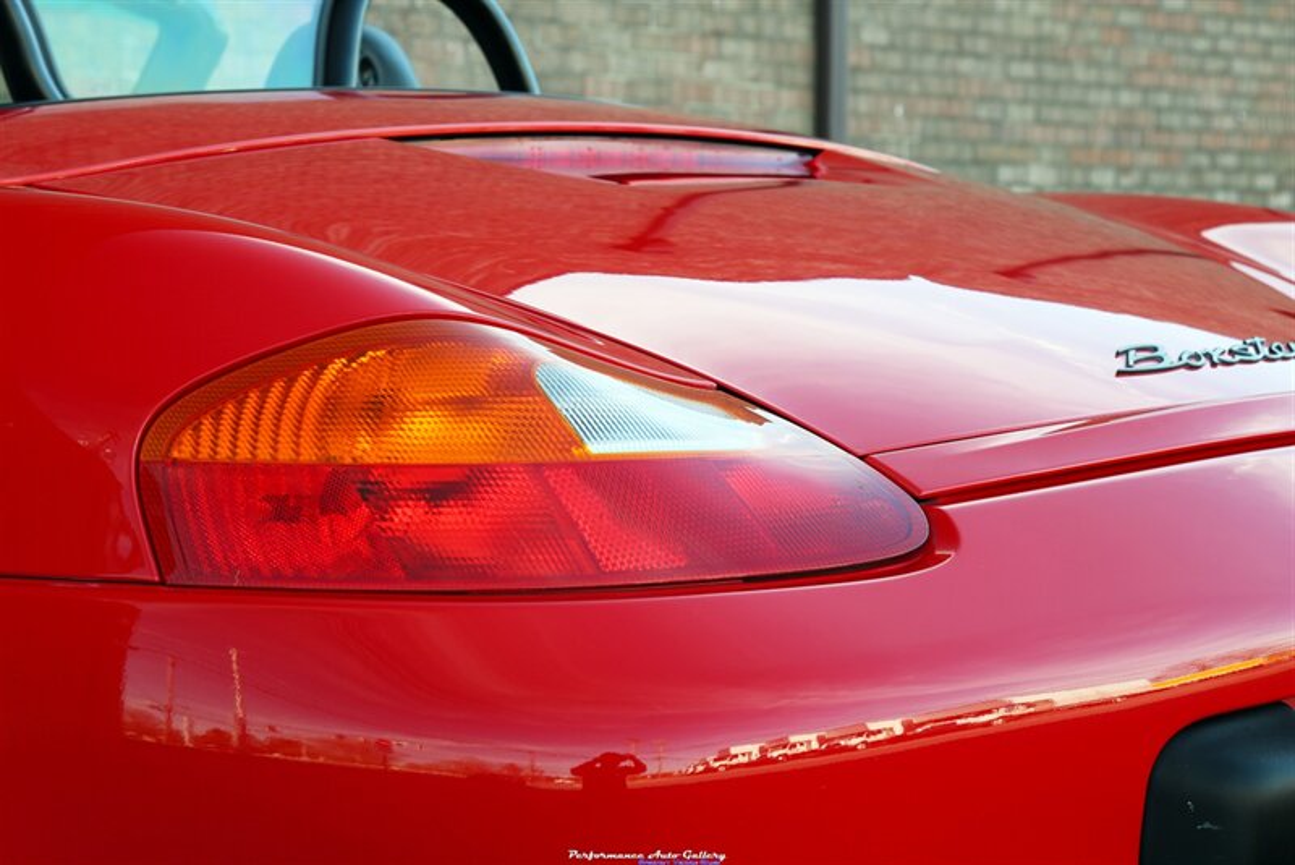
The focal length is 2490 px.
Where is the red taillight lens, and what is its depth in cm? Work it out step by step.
Position in the image: (492, 477)
Opposite edges: (143, 457), (920, 509)
Size in the image = √((920 − 143)² + (509 − 457)²) = 779 px
Physical size ≈ 43.0 cm
Depth = focal length × physical size ÷ size in the image = 2490 × 43.0 ÷ 779 = 137.4 cm
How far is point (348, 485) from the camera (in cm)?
136.2
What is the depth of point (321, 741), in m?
1.29
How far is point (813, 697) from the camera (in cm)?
131.6
